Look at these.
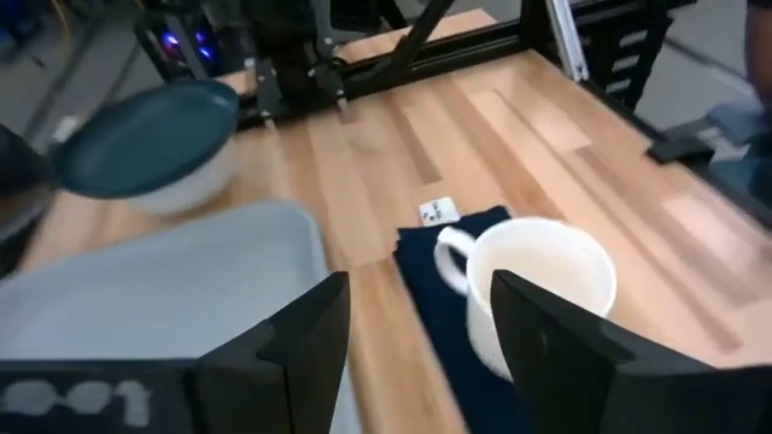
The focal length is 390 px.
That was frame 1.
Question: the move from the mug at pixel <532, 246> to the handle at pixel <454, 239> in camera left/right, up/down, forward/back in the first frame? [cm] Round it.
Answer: 5cm to the left / 0cm up / 3cm forward.

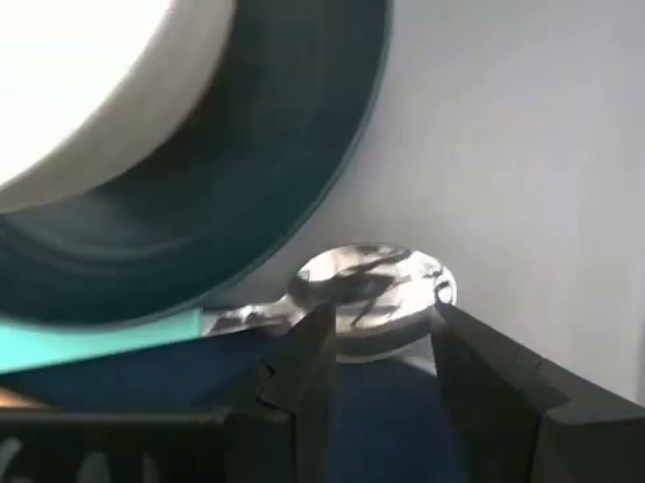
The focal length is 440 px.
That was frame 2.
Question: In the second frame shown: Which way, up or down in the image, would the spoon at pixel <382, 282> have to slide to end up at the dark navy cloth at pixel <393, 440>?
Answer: Down.

